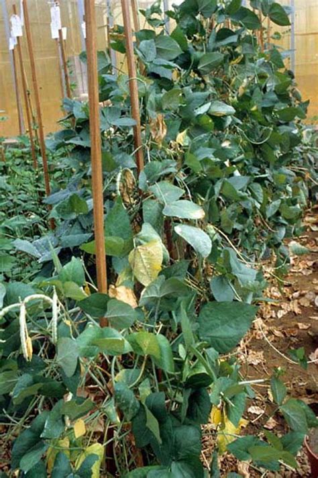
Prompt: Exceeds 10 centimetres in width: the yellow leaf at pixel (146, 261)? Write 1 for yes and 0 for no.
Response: 0

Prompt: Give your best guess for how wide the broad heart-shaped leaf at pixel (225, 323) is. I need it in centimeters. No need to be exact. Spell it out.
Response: ten centimetres

